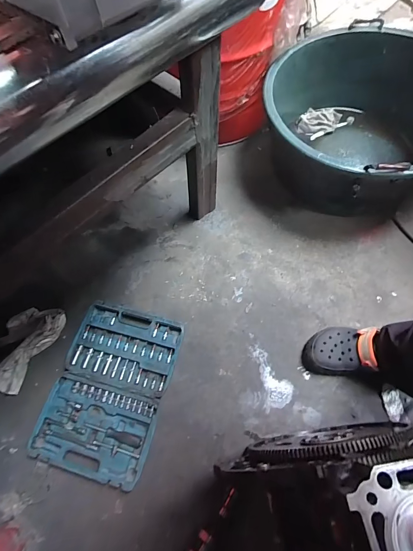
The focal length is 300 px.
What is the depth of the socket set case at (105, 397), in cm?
76.4
